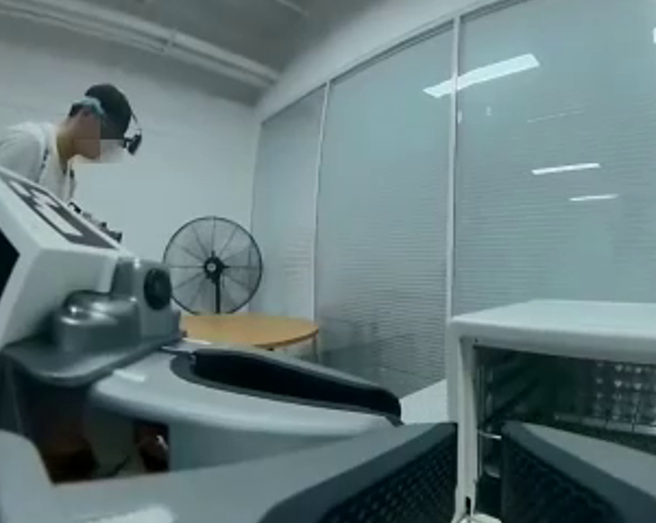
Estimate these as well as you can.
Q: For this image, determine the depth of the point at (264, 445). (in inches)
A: 3.8
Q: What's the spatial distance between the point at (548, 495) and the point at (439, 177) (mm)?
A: 1496
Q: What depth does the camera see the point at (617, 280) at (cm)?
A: 76.6
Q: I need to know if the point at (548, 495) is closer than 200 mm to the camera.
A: yes
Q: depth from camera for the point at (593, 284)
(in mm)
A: 836
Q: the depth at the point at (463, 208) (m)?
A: 1.303
